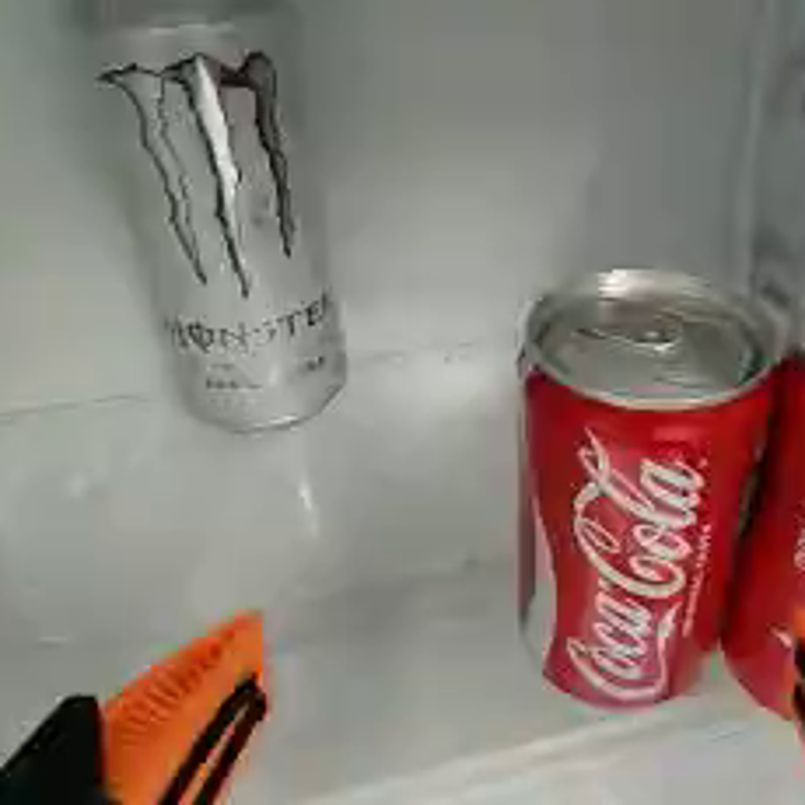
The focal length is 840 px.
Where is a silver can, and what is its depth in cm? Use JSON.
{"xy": [187, 22], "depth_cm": 23.1}
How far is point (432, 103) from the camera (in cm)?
32.3
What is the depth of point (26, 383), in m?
0.34
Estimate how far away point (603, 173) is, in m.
0.36
